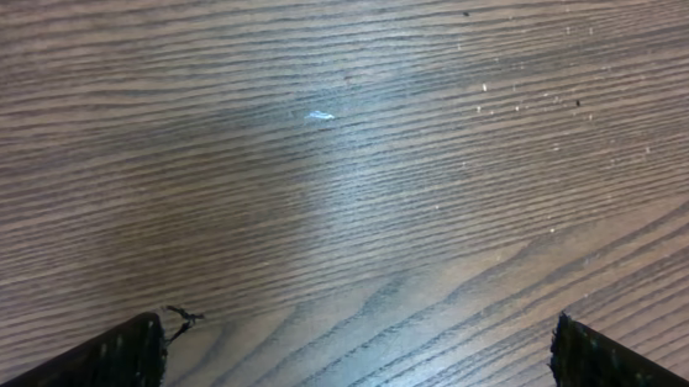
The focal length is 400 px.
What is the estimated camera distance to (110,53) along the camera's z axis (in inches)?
6.62

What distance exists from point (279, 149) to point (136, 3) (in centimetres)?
8.3

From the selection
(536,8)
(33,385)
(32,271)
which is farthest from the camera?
(536,8)

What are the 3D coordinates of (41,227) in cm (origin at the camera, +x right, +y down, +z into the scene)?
(-12.4, 1.4, 16.9)

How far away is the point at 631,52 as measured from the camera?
199 millimetres

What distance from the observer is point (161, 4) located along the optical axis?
0.169 meters

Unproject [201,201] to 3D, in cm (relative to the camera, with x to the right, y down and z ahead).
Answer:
(-6.1, 0.4, 17.6)

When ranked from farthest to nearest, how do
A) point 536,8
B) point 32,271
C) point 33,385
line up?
point 536,8 → point 32,271 → point 33,385

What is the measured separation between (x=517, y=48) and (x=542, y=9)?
0.024m

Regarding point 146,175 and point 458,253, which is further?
point 458,253

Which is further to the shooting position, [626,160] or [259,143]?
[626,160]

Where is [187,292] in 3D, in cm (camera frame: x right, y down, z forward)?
(-6.8, 4.3, 17.8)

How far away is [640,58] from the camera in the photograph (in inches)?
7.87

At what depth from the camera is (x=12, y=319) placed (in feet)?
0.556

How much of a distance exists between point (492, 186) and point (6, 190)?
0.209 m

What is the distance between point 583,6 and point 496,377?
19.3 cm

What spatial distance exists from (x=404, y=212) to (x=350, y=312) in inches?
2.10

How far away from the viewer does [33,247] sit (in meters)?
0.169

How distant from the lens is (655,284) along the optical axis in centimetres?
21.0

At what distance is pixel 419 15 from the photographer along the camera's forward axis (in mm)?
183

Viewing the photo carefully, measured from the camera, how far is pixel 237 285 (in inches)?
7.10

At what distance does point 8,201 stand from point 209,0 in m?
0.115
